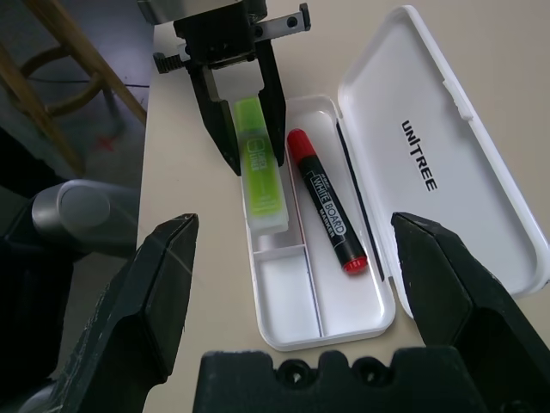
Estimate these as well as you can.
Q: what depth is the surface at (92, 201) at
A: The surface at (92, 201) lies at roughly 421 mm from the camera.
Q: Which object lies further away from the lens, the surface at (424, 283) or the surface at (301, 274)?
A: Looking at the surface at (424, 283) and the surface at (301, 274), the one further back is the surface at (301, 274).
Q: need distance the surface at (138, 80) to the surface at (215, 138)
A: The vector from the surface at (138, 80) to the surface at (215, 138) has a length of 1417 mm.
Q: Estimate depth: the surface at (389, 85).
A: The surface at (389, 85) appears at a camera distance of 240 mm.
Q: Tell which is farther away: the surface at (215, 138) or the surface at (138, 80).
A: Of the surface at (215, 138) and the surface at (138, 80), the one with the larger depth is the surface at (138, 80).
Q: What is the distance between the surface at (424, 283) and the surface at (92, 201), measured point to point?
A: In the real scene, the surface at (424, 283) and the surface at (92, 201) are separated by 420 mm, point to point.
